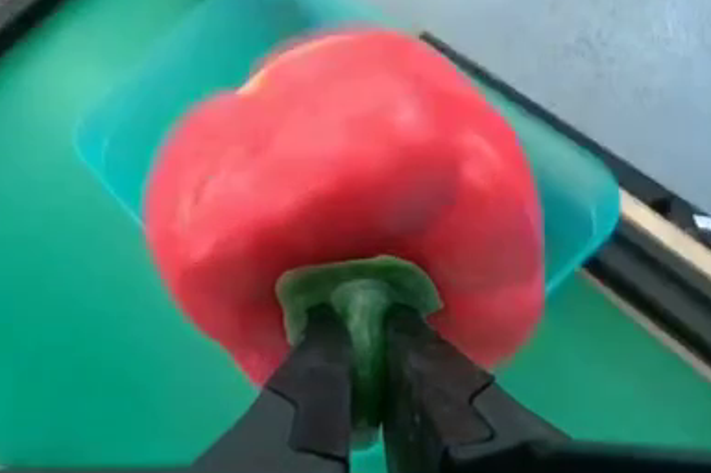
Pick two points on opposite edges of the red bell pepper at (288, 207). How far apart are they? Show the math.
Actual size: about 7.8 cm
Edges: (147, 218), (534, 189)
Apparent size = sqrt((534 - 147)^2 + (218 - 189)^2) = 388 px
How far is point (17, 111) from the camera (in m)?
0.38
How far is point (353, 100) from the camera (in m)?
0.11
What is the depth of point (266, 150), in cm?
11.3
